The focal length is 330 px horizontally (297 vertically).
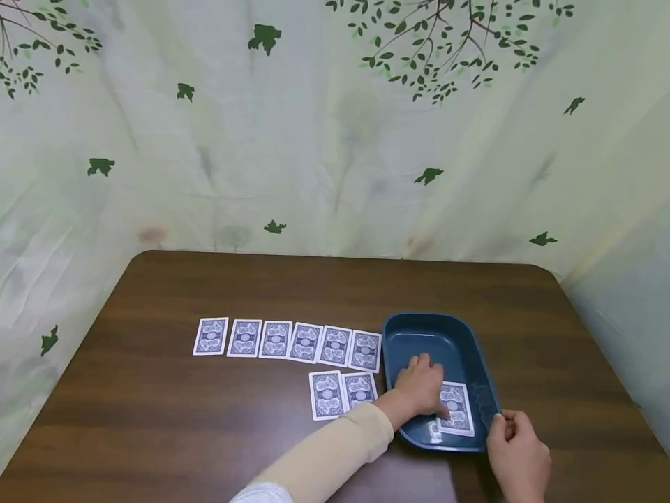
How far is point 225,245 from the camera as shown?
787mm

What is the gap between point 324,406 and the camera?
563mm

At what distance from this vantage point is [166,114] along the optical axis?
1.744 ft

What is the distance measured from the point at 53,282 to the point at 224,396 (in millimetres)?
351

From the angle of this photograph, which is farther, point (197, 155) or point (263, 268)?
point (263, 268)

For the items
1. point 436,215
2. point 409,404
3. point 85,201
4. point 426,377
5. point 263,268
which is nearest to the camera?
point 409,404

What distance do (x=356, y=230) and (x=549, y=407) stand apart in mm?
524

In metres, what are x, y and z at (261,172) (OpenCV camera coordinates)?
(-0.140, -0.167, 0.627)

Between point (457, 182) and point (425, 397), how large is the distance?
1.428 feet

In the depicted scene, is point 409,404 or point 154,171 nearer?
point 409,404

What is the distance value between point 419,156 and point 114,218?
2.032ft

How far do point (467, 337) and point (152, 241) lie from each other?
2.336 ft

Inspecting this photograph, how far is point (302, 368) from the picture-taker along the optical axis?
0.609 meters

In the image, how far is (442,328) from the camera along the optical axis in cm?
61.6

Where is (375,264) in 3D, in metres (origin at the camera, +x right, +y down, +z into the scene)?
(0.099, 0.036, 0.831)

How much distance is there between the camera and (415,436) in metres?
0.509

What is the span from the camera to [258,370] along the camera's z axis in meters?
0.602

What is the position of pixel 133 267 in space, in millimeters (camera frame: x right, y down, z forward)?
(-484, 42, 776)

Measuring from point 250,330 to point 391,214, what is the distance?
39.4 cm

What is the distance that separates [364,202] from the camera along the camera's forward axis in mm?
688

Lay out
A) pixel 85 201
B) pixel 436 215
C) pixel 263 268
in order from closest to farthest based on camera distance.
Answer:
1. pixel 85 201
2. pixel 436 215
3. pixel 263 268

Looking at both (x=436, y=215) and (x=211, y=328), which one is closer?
(x=211, y=328)

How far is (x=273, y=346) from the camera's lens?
0.635 meters
